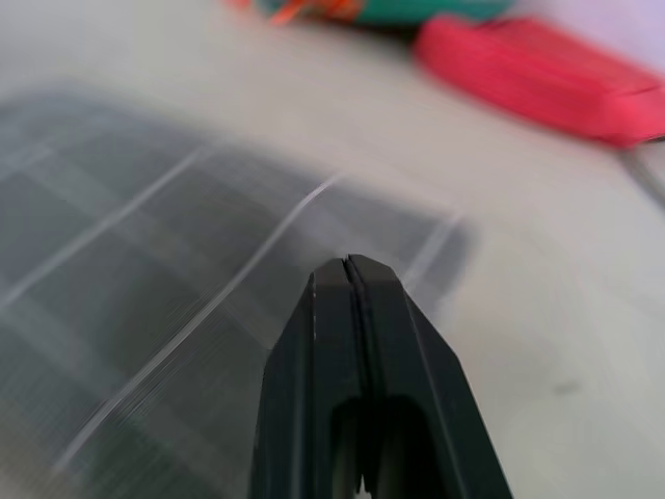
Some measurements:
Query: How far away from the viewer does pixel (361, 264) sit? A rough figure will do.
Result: Around 8 centimetres
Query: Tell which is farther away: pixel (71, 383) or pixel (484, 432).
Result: Pixel (71, 383)
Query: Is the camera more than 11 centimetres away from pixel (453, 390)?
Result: No
